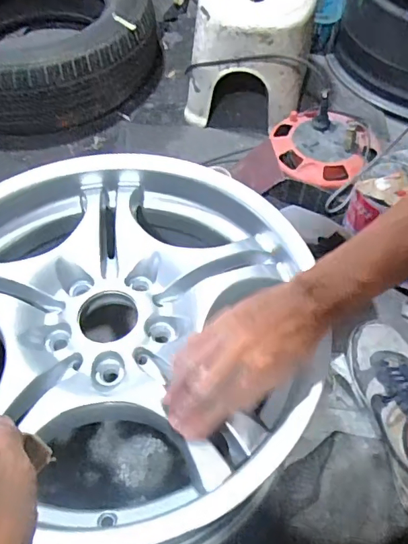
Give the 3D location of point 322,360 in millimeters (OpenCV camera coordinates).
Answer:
(108, 81, 447)

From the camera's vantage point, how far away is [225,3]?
2.865ft

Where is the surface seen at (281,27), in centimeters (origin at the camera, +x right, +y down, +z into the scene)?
(13.6, -43.1, 84.6)

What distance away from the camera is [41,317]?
526mm

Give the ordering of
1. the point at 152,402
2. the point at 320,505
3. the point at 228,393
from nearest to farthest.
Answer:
the point at 228,393 → the point at 152,402 → the point at 320,505

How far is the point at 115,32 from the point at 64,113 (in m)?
0.19

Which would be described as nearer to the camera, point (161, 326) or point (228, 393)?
point (228, 393)

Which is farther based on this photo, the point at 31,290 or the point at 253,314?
the point at 31,290

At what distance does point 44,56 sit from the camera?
0.86 m

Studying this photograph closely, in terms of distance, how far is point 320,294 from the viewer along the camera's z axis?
1.398 feet

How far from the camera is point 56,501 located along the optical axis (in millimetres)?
605

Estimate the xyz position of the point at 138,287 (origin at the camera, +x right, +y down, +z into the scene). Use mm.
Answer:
(-80, 18, 576)

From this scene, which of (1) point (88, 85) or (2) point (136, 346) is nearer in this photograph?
(2) point (136, 346)

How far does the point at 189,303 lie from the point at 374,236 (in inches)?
8.24

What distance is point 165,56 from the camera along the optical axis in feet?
3.74

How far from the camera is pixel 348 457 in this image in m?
0.63

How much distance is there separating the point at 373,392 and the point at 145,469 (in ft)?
1.04

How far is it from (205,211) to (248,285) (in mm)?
147

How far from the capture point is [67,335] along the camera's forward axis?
536 mm

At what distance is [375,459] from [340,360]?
135 millimetres

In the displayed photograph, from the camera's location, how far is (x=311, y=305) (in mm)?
425

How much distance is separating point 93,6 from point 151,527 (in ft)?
3.80

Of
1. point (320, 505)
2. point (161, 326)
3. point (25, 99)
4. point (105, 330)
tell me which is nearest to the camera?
point (161, 326)
